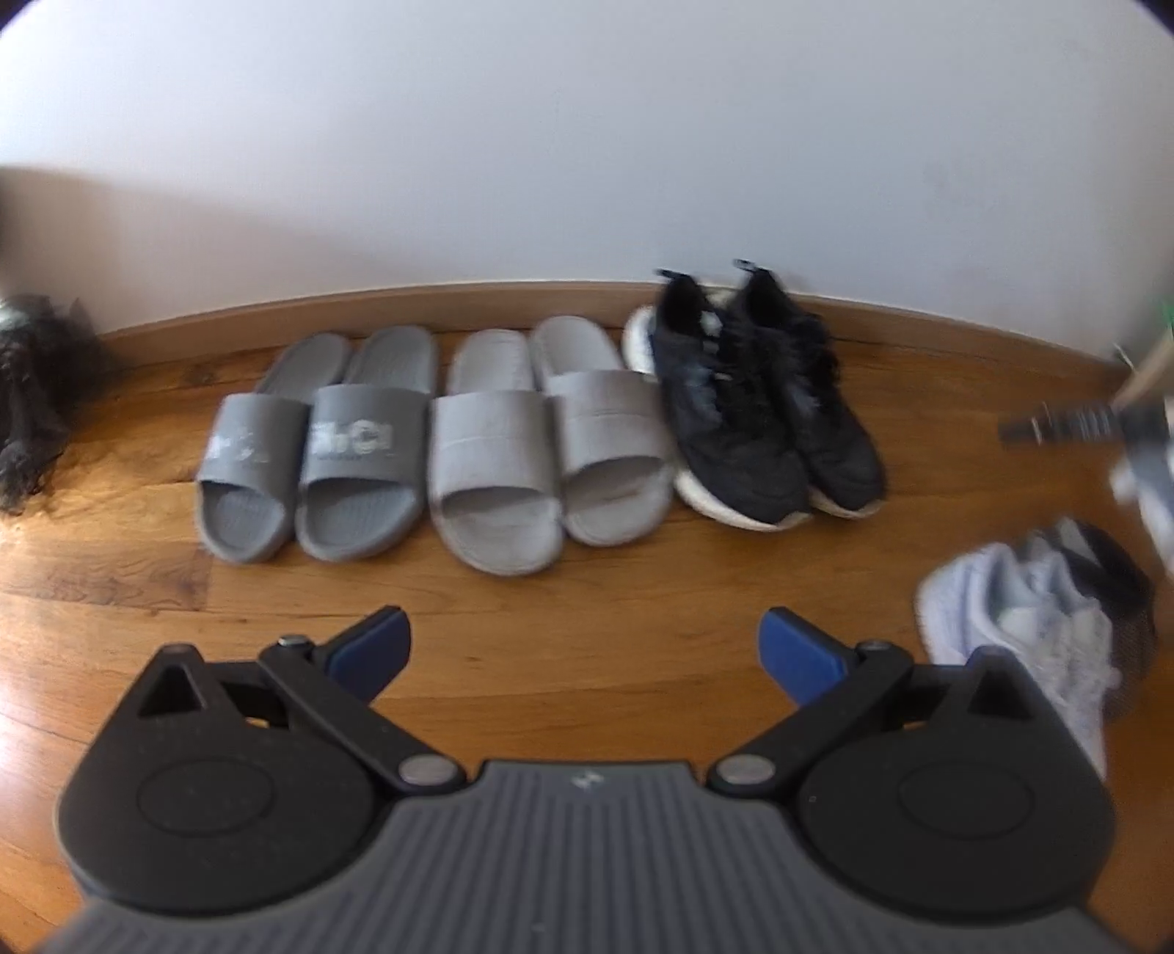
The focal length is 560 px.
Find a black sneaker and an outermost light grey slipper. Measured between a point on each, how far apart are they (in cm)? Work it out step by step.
Black sneaker: pixel (743, 478), depth ~ 43.0 cm
Outermost light grey slipper: pixel (491, 468), depth ~ 40.4 cm
Difference across the image ~ 19.2 cm
Depth difference = 43.0 - 40.4 = 2.6 cm
Distance = sqrt(difference across the image**2 + depth difference**2) = sqrt(19.2**2 + 2.6**2) = 19.4 cm
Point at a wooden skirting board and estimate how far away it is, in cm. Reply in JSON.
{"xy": [478, 306], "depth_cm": 53.9}
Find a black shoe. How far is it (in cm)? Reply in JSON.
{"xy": [792, 343], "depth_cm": 45.3}
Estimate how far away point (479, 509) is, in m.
0.420
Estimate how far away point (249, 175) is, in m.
0.385
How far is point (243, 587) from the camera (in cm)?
37.8
